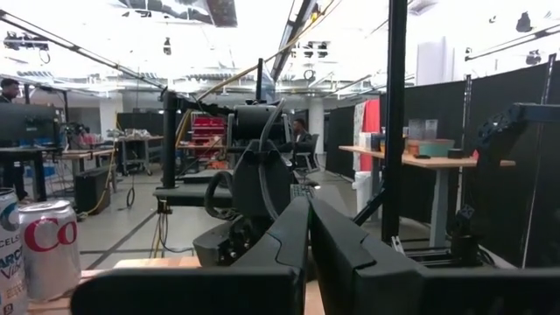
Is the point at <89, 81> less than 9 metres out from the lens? yes
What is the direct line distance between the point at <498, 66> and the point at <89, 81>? 6.01 metres
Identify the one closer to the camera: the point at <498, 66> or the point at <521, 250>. the point at <521, 250>
